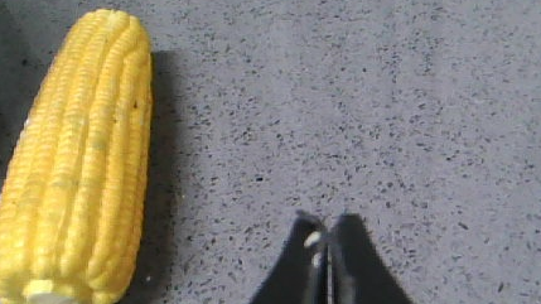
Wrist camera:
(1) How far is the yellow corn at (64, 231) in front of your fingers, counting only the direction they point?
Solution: 8.1 centimeters from the fingertips.
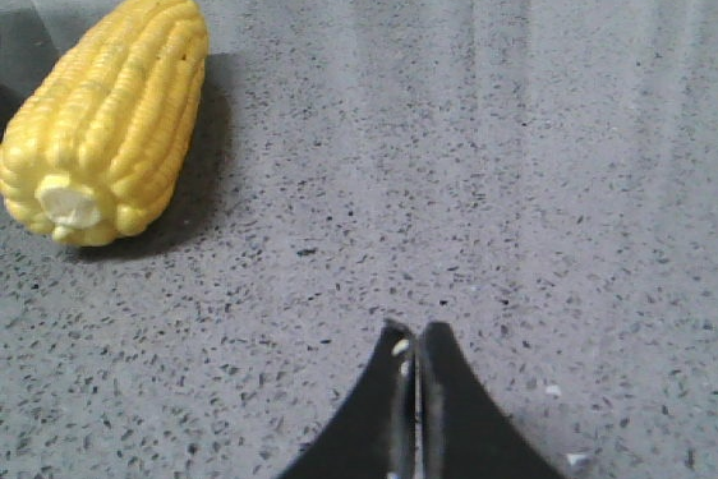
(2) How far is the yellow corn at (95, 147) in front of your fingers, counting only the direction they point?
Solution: 8.0 centimeters from the fingertips.
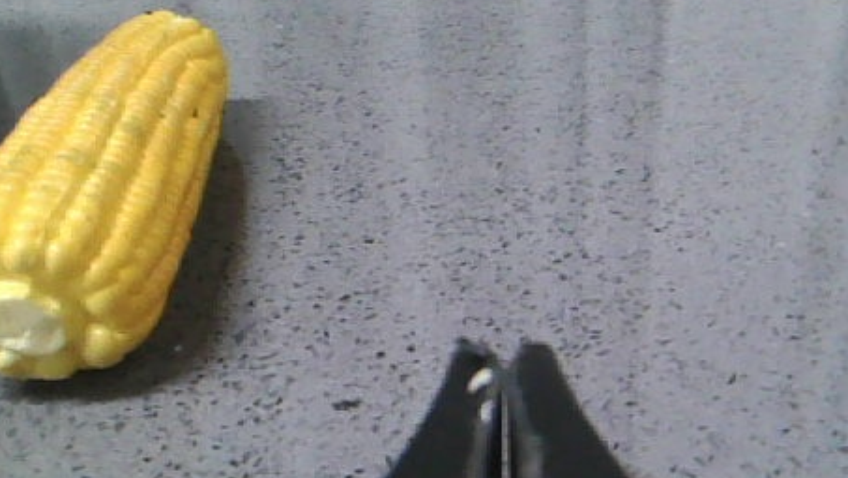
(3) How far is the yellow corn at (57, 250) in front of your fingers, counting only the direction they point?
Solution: 7.7 centimeters from the fingertips.
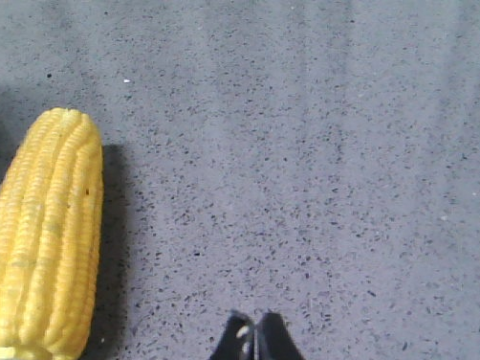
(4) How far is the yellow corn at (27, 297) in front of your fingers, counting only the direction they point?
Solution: 6.2 centimeters from the fingertips.
